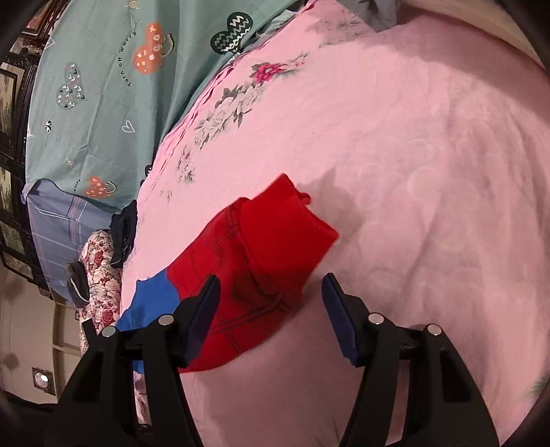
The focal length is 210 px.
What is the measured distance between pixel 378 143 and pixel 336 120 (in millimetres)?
55

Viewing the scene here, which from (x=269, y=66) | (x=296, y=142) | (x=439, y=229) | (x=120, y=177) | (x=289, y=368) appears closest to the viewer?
(x=439, y=229)

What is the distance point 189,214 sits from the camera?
31.5cm

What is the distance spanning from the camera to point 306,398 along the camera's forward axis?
3.81 inches

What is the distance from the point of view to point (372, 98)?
0.15 m

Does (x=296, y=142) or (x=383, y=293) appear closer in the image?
(x=383, y=293)

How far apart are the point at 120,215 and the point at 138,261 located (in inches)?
13.57

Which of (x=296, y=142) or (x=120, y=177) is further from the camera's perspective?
(x=120, y=177)

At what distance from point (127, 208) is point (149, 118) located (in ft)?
1.27

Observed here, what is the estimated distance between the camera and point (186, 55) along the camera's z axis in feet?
1.29

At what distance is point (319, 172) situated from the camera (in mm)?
161

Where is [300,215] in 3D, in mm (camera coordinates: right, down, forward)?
(17, -6, 125)

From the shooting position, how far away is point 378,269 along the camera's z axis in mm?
102

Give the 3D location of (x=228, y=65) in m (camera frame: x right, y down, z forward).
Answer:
(-0.114, -0.422, 0.434)

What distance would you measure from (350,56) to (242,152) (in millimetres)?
196

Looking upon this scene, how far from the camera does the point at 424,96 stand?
11.5 cm

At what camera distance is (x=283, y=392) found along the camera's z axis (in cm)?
10.8
